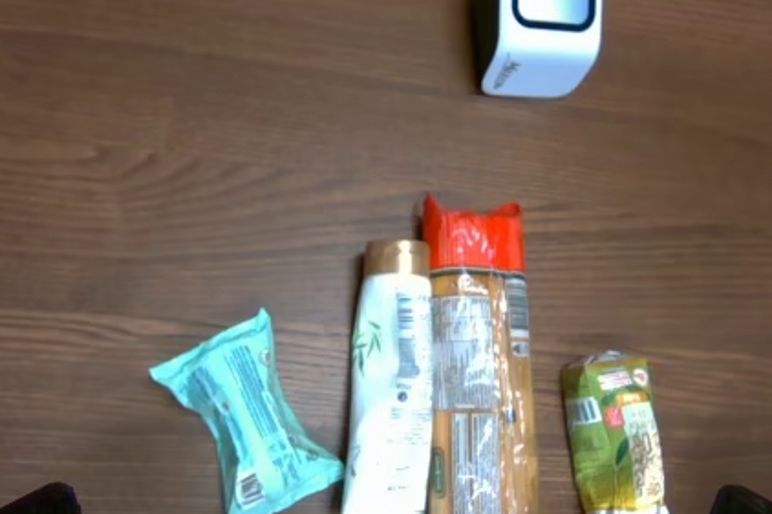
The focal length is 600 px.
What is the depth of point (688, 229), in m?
0.535
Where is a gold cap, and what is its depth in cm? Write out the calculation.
Pixel: (392, 255)
Opposite edges: (364, 257), (428, 257)
Span in pixels = 428 - 364 = 64 px
Actual span: about 4.6 cm
Distance from the camera = focal length * actual span / span in pixels = 600 * 4.6 / 64 = 43.1 cm
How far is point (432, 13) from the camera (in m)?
0.517
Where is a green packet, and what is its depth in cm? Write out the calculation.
Pixel: (222, 379)
Opposite edges: (207, 340), (288, 505)
Span in pixels = sqrt((288 - 207)^2 + (505 - 340)^2) = 184 px
Actual span: about 12.0 cm
Distance from the camera = focal length * actual span / span in pixels = 600 * 12.0 / 184 = 39.1 cm
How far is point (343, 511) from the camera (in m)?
0.383
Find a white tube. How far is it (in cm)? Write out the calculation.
Pixel: (385, 505)
Opposite edges: (353, 395), (430, 400)
Span in pixels = sqrt((430 - 353)^2 + (400 - 395)^2) = 77 px
Actual span: about 5.2 cm
Distance from the camera = focal length * actual span / span in pixels = 600 * 5.2 / 77 = 40.5 cm
